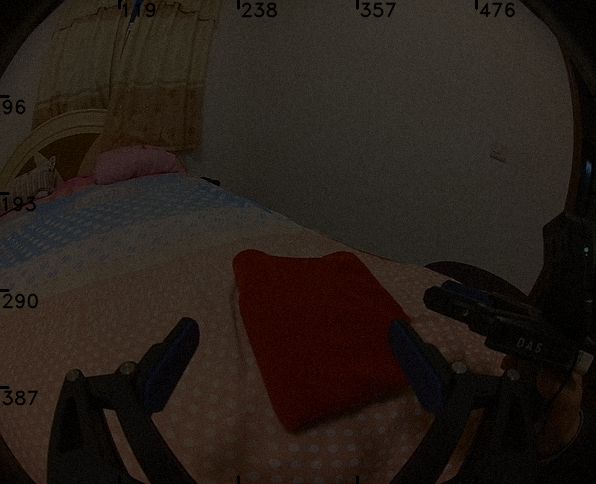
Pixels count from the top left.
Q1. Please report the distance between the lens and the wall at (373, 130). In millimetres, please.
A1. It's 1088 millimeters away.

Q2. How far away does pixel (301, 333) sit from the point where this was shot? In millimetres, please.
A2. Somewhere near 232 millimeters.

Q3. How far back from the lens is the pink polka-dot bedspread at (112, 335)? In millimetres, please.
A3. It's about 212 millimeters away.

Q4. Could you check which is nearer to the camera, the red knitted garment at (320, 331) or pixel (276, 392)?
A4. Looks like pixel (276, 392).

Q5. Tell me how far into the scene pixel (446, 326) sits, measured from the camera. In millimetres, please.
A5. Estimated at 293 millimeters.

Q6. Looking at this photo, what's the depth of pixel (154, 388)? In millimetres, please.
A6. The camera is 60 millimeters from pixel (154, 388).

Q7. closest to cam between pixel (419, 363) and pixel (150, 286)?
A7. Pretty sure it's pixel (419, 363).

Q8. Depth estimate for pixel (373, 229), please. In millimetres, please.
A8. Looks like 1310 millimeters.

